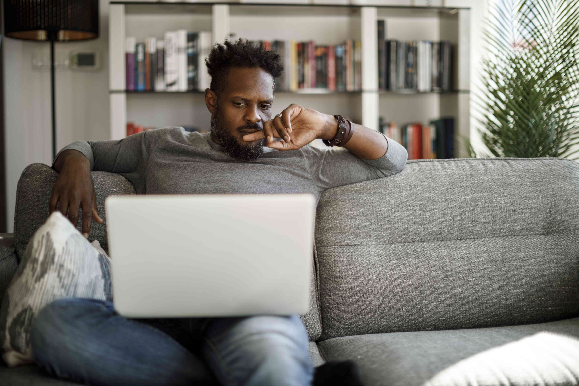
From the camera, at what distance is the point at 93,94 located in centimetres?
293

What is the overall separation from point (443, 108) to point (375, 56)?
2.09ft

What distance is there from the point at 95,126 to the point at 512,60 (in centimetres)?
242

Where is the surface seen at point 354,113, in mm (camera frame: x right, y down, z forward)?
(422, -511, 3020)

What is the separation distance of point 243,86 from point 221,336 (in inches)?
35.1

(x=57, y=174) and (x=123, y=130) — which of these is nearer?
(x=57, y=174)

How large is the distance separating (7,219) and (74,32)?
47.2 inches

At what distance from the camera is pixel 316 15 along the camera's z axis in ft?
9.86

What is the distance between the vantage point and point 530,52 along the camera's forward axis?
2316 millimetres

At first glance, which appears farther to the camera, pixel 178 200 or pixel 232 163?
pixel 232 163

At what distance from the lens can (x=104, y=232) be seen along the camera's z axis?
1.42m

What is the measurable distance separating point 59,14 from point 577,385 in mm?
2662

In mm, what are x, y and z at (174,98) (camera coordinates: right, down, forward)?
(-728, -602, 2971)

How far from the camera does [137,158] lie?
156 cm

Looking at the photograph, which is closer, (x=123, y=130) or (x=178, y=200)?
(x=178, y=200)

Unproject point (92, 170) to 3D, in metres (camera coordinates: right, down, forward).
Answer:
(-0.65, -0.07, 1.54)

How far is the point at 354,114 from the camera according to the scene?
302 cm

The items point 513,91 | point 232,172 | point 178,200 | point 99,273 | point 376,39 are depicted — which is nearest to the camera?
point 178,200

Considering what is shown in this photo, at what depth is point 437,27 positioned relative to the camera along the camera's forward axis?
3104 millimetres

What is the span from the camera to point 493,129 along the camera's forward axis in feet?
8.05

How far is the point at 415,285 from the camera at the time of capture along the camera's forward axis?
1.33 meters

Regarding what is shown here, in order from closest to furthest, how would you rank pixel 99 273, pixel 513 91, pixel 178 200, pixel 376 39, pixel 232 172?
1. pixel 178 200
2. pixel 99 273
3. pixel 232 172
4. pixel 513 91
5. pixel 376 39

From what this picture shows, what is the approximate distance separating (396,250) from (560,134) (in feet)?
4.74
